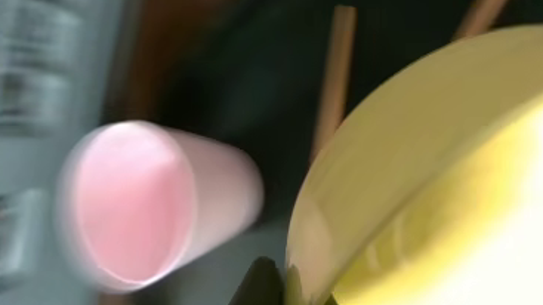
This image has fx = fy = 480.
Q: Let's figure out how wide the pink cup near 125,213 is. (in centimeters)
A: Best guess: 9.6 centimeters.
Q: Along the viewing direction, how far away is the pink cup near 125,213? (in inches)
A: It's 9.7 inches away.
